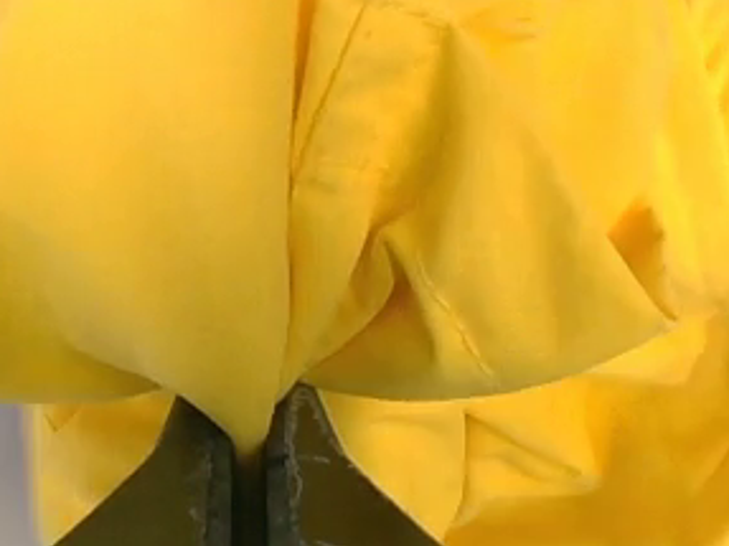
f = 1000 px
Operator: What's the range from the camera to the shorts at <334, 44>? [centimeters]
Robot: 13.4
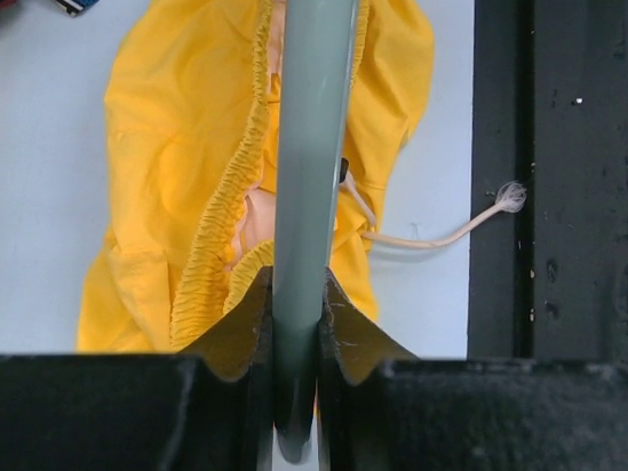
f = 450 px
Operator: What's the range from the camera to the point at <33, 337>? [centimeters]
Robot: 36.6
